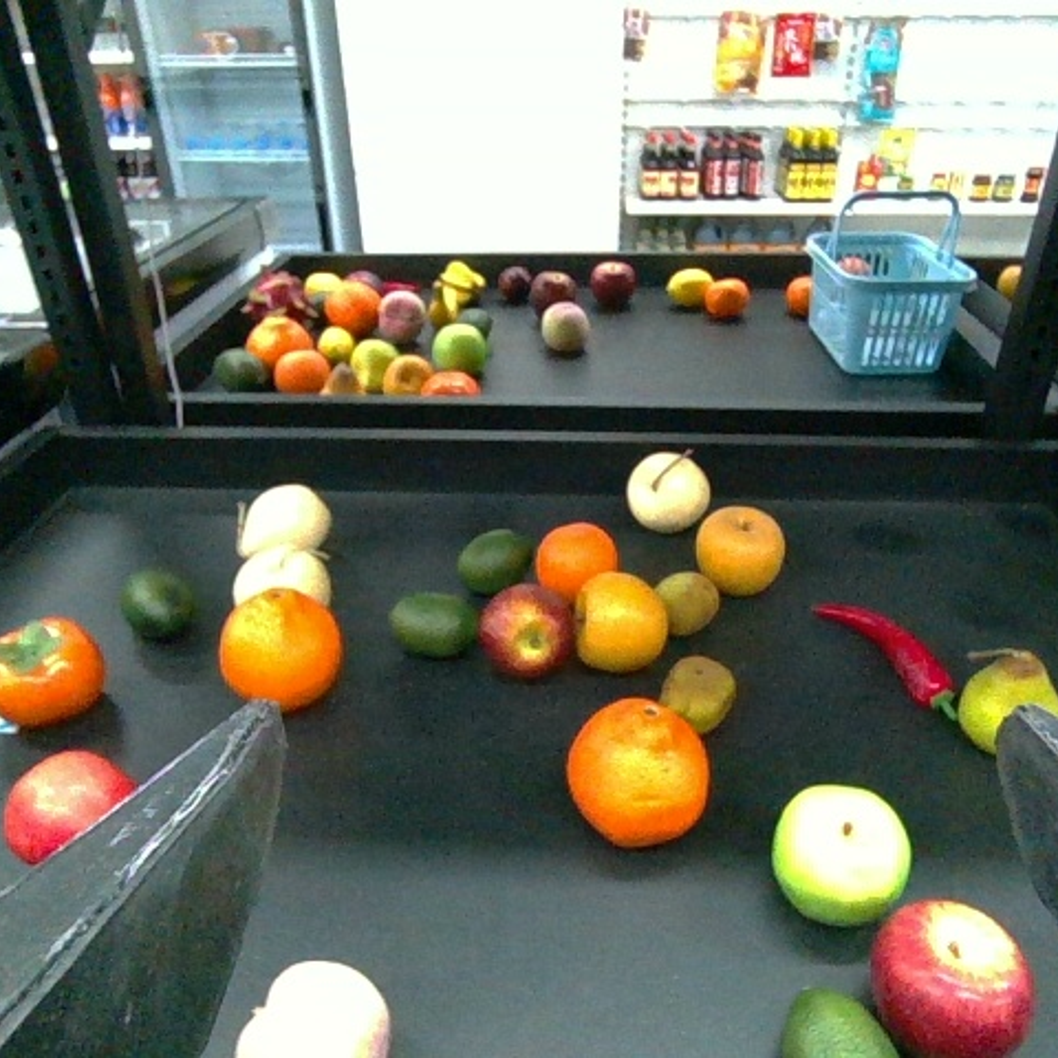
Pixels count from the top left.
If you cut the photo vertically between the red chilli and the yellow round fruit at column 618, row 618, would the yellow round fruit at column 618, row 618 be on the left-hand piece?
A. no
B. yes
Answer: B.
Turning the image 90 degrees counterclockwise, in which half would the red apple at column 951, row 975 land, bottom or top?
A. top
B. bottom
Answer: A.
Is the sign of range_to(the green apple at column 840, row 854) minus range_to(the red chilli) negative or positive?
A. negative
B. positive
Answer: A.
If the red chilli stays put and the yellow round fruit at column 618, row 618 is nudged sideways toward it, is the yellow round fruit at column 618, row 618 nudged left or right?
A. right
B. left
Answer: A.
In a depth map from this camera where larger values mean farther, would the red chilli have a larger value than the green apple at column 840, row 854?
A. yes
B. no
Answer: A.
Which way should the camera turn, right or left, for the red apple at column 951, row 975 to still be visible after whatever is at the centre of the current view has left the frame?
A. right
B. left
Answer: A.
